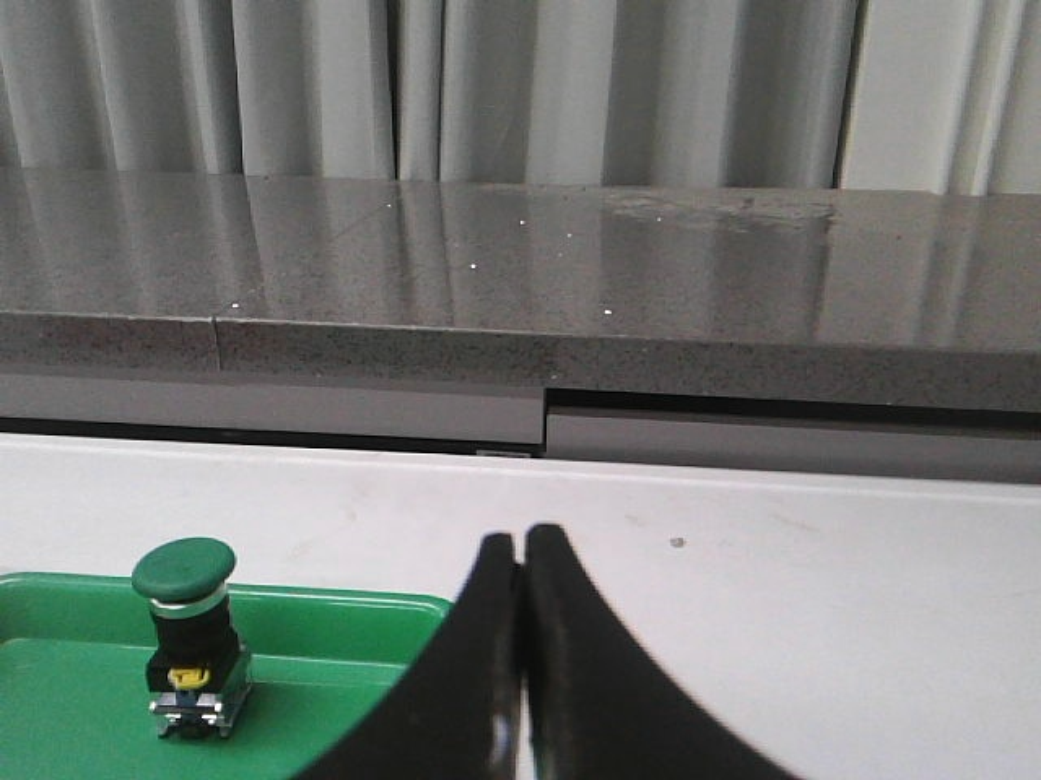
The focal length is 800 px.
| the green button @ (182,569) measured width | 0.036 m |
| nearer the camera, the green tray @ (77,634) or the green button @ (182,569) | The green button |
